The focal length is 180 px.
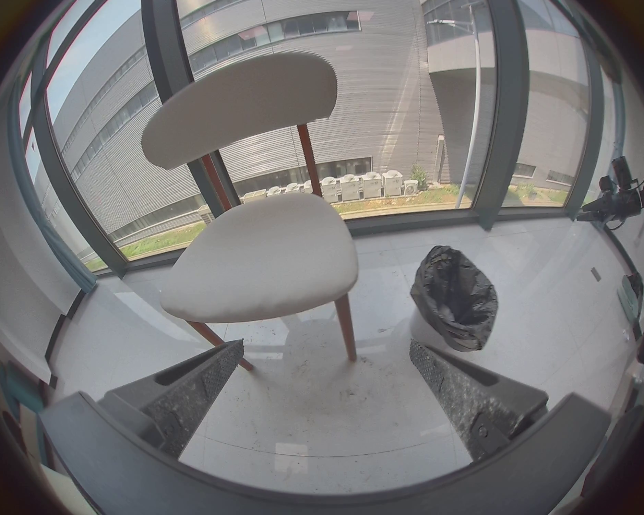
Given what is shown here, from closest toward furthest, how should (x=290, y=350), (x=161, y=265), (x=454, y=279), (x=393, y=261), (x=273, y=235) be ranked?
(x=273, y=235)
(x=454, y=279)
(x=290, y=350)
(x=393, y=261)
(x=161, y=265)

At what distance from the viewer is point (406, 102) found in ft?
1.88

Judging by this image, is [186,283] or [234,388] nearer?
[186,283]

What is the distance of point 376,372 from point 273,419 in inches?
14.27

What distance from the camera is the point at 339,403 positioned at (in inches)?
17.65

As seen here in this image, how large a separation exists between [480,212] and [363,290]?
90.4 cm

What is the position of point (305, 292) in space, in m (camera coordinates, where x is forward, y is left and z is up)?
(0.249, 0.023, -0.050)

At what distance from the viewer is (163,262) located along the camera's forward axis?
1.05 meters

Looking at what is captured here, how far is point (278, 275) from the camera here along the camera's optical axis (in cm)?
26.8

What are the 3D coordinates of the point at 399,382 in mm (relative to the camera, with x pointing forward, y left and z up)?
(464, -245, -391)

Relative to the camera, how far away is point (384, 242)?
0.91 metres

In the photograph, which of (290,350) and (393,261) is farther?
(393,261)

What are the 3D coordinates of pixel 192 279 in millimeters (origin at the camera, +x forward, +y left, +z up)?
(286, 242, -41)

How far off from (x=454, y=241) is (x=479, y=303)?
22.62 inches

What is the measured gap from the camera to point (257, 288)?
0.26 metres

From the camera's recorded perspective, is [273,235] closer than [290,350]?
Yes

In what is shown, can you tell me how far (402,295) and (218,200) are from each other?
888 mm

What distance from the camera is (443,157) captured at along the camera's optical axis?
0.73m

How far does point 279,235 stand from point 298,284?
0.13 meters

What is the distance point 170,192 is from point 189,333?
0.74 m

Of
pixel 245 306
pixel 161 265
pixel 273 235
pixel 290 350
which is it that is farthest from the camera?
pixel 161 265

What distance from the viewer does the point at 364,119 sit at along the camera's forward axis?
2.089ft

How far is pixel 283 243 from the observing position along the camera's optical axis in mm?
322
